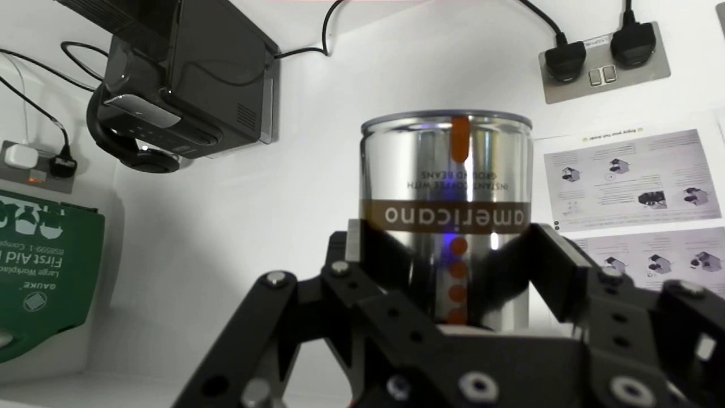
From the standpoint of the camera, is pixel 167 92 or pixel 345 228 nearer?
pixel 167 92

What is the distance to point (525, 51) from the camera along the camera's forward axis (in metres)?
0.60

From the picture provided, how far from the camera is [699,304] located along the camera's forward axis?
0.11 meters

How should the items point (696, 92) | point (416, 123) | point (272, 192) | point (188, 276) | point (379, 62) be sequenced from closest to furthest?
1. point (416, 123)
2. point (696, 92)
3. point (379, 62)
4. point (272, 192)
5. point (188, 276)

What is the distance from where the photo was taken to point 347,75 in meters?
0.75

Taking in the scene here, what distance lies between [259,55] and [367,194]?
680mm

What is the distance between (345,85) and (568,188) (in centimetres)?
43.5

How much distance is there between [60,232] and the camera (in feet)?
2.69

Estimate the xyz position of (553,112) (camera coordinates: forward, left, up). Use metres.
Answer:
(0.558, -0.283, 0.131)

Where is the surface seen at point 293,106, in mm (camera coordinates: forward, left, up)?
(800, 130, 199)

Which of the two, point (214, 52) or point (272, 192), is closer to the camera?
point (214, 52)

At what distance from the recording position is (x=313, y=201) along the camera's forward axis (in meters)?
0.72

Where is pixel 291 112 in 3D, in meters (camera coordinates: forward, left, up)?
(0.801, 0.133, 0.188)

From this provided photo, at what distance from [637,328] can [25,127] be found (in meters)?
1.15

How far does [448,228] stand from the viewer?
13.8 centimetres

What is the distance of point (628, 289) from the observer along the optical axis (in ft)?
0.39

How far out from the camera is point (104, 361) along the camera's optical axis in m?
0.90

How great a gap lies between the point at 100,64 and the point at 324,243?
25.65 inches

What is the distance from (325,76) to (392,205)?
0.69 meters

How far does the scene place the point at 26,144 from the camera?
875mm

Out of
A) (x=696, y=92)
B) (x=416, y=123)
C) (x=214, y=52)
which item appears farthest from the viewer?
(x=214, y=52)

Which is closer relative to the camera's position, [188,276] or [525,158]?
[525,158]

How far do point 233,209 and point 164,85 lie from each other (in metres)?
0.32
